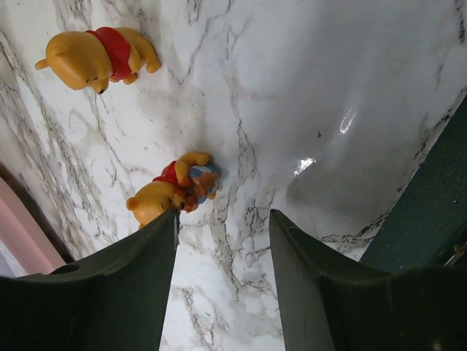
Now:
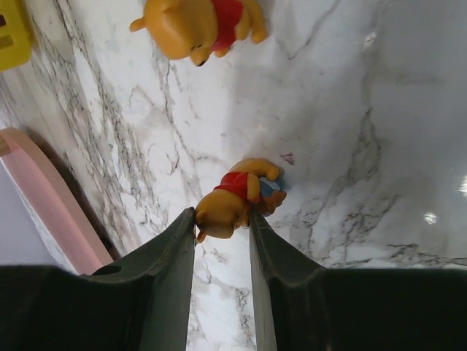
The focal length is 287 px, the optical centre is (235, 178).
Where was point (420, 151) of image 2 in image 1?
[280, 152]
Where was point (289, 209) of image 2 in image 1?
[205, 209]
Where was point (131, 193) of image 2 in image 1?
[83, 207]
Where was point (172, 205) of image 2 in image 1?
[118, 215]
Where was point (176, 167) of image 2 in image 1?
[115, 179]
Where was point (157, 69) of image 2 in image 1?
[87, 94]
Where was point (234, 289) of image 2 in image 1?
[181, 289]
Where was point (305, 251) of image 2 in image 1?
[225, 245]
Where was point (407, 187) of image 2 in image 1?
[279, 181]
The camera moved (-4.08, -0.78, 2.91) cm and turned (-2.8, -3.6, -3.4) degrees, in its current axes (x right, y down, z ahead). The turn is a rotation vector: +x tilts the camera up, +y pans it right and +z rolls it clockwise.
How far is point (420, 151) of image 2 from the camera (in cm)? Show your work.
Same point in image 1: (280, 152)
Lens distortion: small
Without the rotation = (280, 152) rotated by (2.8, 3.6, 3.4) degrees = (301, 141)
Parallax in x = 301 - 420 = -119 px
Pixels from centre = 301 - 235 = 66 px
Depth = (focal length * move right - pixels from centre * move ahead) / parallax = (287 * (-4.08) - 66 * 2.91) / (-119) = (-1170.96 - 192.06) / (-119) = -1363.02 / (-119) = 11.5 cm
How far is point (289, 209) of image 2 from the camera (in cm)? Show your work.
Same point in image 1: (205, 209)
Lens distortion: small
Without the rotation = (205, 209) rotated by (2.8, 3.6, 3.4) degrees = (222, 193)
Parallax in x = 222 - 289 = -67 px
Pixels from centre = 222 - 235 = -13 px
Depth = (focal length * move right - pixels from centre * move ahead) / parallax = (287 * (-4.08) - (-13) * 2.91) / (-67) = (-1170.96 - (-37.83)) / (-67) = -1133.13 / (-67) = 16.9 cm
